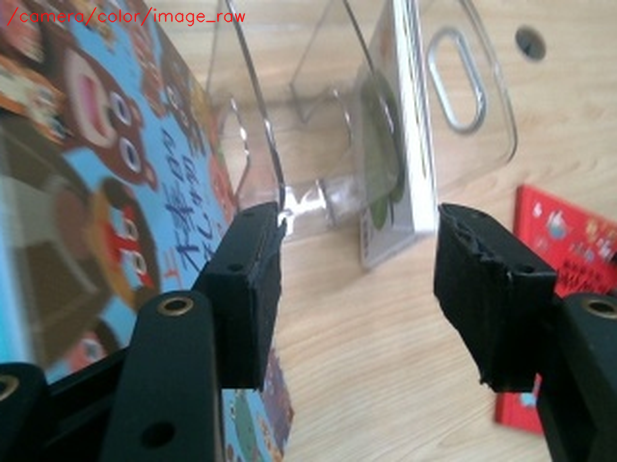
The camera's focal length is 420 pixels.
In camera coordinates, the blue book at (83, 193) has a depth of 11.8cm.
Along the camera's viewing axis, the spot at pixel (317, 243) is 36.8cm out.
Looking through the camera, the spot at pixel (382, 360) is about 36.1cm away.
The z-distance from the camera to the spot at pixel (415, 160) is 25.8cm.
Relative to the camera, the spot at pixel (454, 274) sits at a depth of 9.5cm.
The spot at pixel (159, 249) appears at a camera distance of 15.7cm.
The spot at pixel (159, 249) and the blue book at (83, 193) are 4.4cm apart.
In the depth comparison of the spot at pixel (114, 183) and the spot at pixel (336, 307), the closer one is the spot at pixel (114, 183).
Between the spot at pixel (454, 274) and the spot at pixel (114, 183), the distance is 10.8cm.
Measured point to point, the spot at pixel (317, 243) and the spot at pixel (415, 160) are 13.6cm apart.
